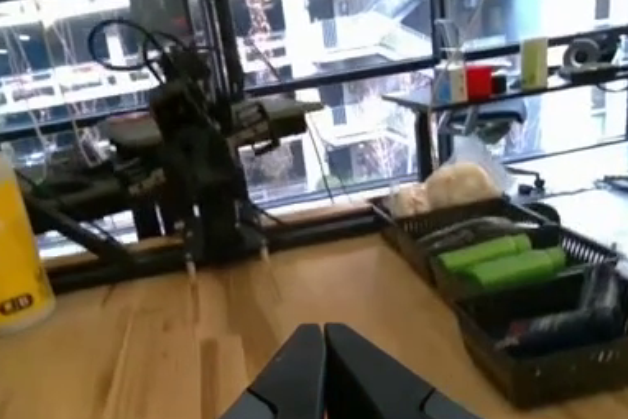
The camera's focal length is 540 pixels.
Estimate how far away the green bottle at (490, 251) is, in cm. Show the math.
True size ≈ 9.7 cm
Endpoints: (443, 265), (530, 240)
Size in pixels = √((530 − 443)² + (265 − 240)²) = 91 px
Depth = focal length × true size / size in pixels = 540 × 9.7 / 91 = 57.6 cm
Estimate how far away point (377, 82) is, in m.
3.641
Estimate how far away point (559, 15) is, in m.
3.642
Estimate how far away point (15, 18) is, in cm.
329.3
